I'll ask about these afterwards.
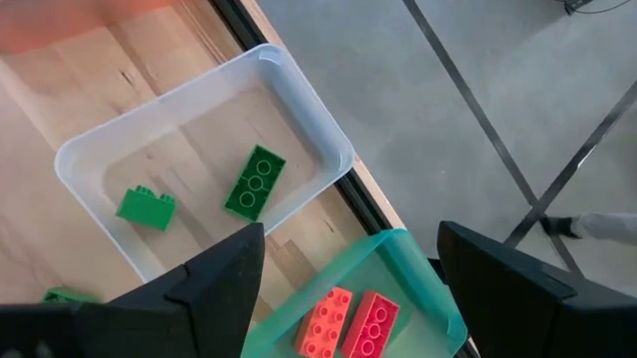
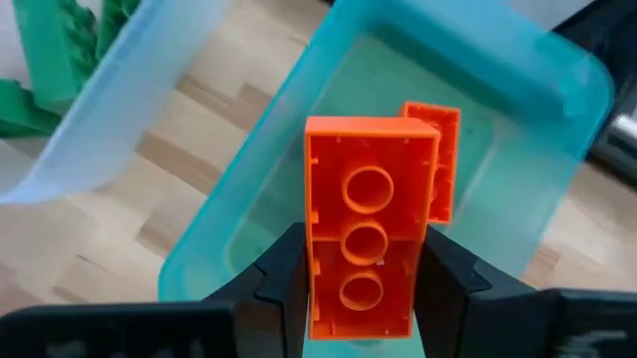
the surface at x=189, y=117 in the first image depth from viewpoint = 29.7 centimetres
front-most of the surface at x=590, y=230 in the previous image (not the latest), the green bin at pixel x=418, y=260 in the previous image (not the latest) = The green bin at pixel x=418, y=260 in the previous image (not the latest)
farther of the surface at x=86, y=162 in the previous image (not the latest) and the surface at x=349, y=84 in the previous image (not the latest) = The surface at x=349, y=84 in the previous image (not the latest)
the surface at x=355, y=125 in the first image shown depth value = 137.2 centimetres
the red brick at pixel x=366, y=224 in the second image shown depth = 8.4 centimetres
